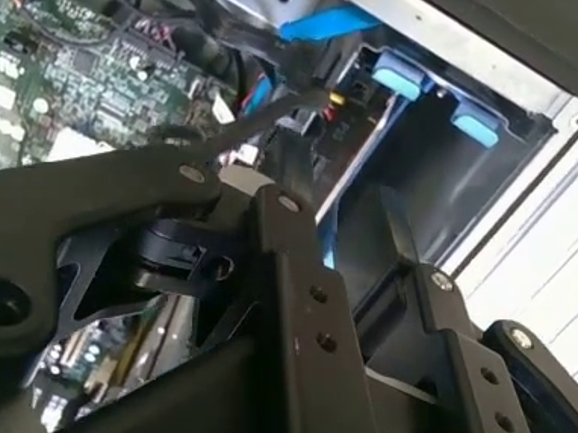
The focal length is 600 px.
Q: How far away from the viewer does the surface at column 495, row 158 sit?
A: 9.0 inches.
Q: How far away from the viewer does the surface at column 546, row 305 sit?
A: 16.6 inches.
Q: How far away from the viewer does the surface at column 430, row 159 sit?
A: 11.1 inches.
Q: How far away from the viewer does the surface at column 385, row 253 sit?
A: 5.2 inches.
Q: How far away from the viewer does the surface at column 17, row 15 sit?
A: 13.2 inches.
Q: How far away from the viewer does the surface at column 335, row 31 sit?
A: 7.2 inches.
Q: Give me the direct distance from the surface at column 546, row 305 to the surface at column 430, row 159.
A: 8.0 inches.
